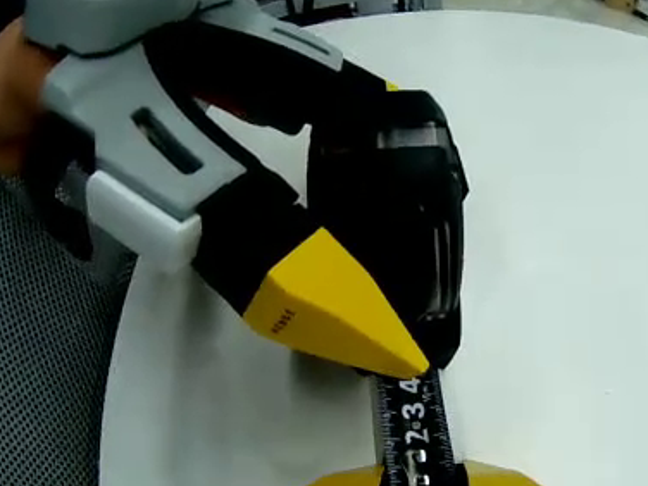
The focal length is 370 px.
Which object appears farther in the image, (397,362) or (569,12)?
(569,12)

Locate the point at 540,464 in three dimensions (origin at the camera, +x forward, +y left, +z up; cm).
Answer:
(9.7, -7.5, -7.9)

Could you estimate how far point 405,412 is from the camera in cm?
11.1

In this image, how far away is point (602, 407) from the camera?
10.1cm

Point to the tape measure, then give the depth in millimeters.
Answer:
(398,216), 91 millimeters

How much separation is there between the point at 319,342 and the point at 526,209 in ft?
0.454

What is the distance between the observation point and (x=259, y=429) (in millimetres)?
134

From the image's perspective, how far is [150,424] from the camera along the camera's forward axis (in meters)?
0.146

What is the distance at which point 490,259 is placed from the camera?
0.510 feet

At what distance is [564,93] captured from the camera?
233mm

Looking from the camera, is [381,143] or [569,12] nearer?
[381,143]

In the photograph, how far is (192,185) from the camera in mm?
82

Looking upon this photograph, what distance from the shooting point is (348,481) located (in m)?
0.082

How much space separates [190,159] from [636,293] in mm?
186

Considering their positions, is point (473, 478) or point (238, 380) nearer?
point (473, 478)

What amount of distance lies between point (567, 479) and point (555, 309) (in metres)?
0.074

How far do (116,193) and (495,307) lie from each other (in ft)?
0.469

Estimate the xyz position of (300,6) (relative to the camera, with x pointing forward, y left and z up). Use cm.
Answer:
(80.9, 9.8, 61.2)
